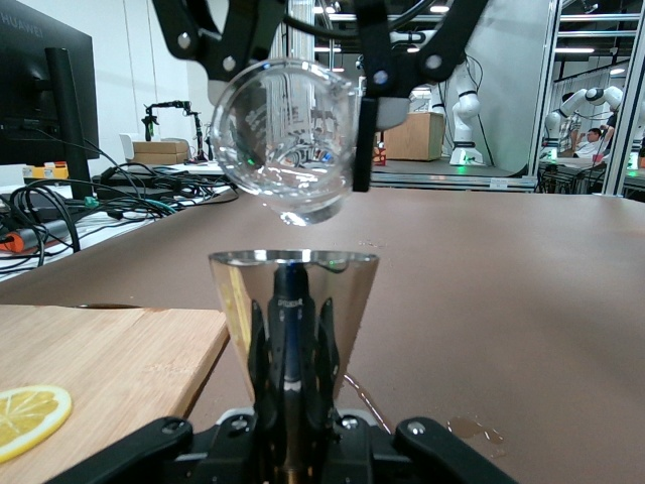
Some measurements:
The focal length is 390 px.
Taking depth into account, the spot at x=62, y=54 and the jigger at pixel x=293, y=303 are 96.1 cm apart.
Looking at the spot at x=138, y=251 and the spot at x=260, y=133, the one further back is the spot at x=138, y=251.
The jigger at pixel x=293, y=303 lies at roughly 9.2 cm from the camera.
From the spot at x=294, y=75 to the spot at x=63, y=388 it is 23.8 cm.
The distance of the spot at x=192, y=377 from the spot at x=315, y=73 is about 20.9 cm.
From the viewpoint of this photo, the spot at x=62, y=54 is 78.8 cm away.
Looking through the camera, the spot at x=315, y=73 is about 24.7 cm away.
